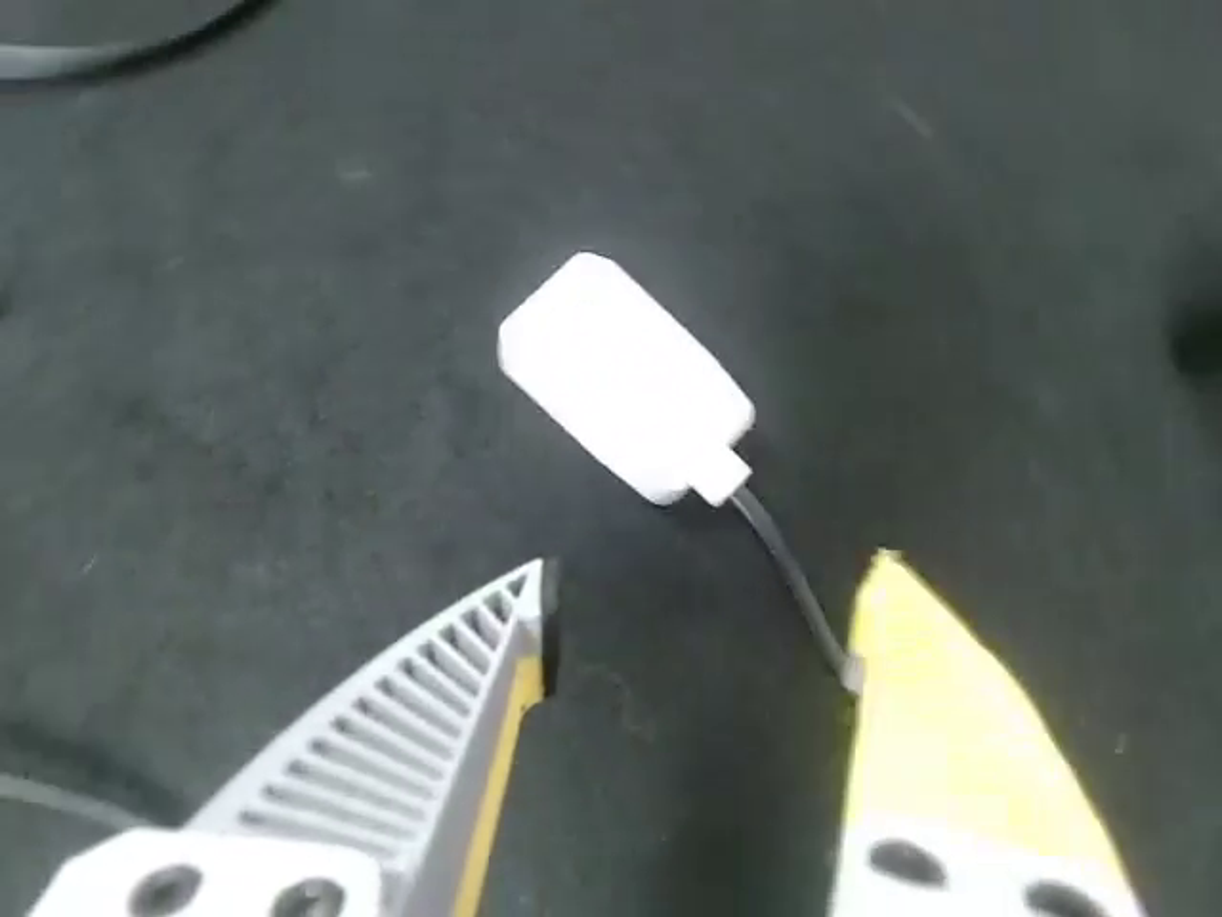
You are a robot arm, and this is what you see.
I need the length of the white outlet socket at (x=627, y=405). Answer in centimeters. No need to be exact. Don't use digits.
six centimetres
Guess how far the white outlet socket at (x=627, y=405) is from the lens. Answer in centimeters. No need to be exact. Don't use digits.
eighteen centimetres
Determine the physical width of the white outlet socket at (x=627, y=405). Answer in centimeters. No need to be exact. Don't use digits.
three centimetres
